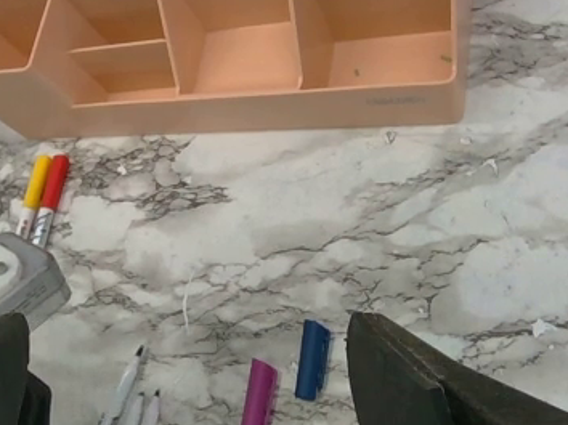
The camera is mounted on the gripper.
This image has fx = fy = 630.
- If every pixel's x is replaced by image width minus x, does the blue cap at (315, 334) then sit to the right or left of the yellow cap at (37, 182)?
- Left.
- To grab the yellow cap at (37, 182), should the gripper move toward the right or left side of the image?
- Left.
